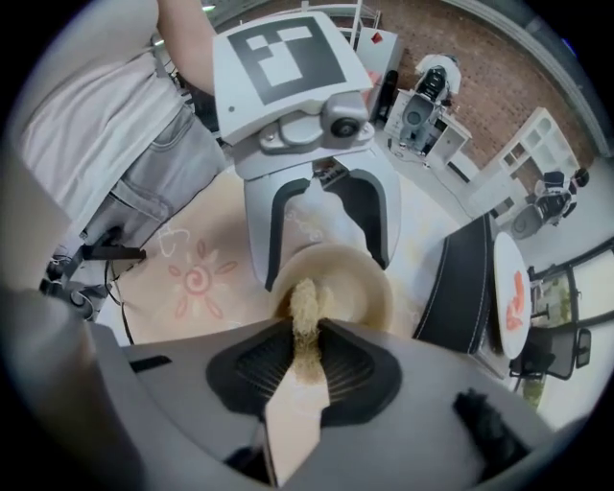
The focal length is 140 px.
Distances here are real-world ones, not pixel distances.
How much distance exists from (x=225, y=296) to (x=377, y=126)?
3082 millimetres

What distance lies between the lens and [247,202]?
3.77 inches

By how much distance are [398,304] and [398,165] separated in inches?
83.24

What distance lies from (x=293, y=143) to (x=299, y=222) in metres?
0.13

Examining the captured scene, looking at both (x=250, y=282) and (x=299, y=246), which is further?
(x=299, y=246)

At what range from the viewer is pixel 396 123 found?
1.68 m

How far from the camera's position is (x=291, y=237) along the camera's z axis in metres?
0.20

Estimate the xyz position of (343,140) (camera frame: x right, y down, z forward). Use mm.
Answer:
(23, -72, 83)

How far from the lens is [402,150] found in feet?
5.69

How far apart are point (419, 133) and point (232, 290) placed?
101.56 inches

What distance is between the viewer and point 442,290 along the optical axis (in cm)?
15.8

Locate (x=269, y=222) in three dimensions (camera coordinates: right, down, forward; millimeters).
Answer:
(-29, -18, 100)

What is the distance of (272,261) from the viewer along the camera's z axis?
11.0cm

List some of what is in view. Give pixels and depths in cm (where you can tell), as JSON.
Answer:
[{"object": "bowl", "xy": [354, 283], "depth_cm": 16.4}, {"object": "scrubber", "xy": [305, 321]}]

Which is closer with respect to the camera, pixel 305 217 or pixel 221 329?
pixel 221 329

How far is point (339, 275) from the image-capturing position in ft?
0.56

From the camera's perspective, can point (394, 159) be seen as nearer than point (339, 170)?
No

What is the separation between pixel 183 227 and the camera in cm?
19.1
